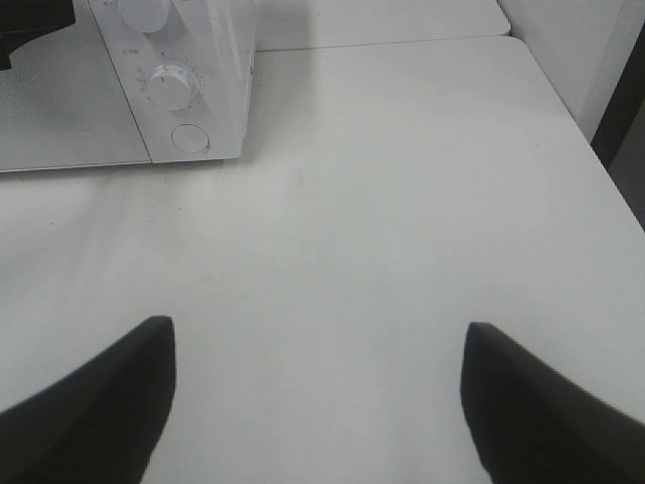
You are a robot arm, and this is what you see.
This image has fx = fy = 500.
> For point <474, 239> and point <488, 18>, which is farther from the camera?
point <488, 18>
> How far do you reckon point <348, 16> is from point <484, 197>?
~38.6 cm
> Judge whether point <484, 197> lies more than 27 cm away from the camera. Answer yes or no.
yes
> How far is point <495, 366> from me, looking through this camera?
~9.9 cm
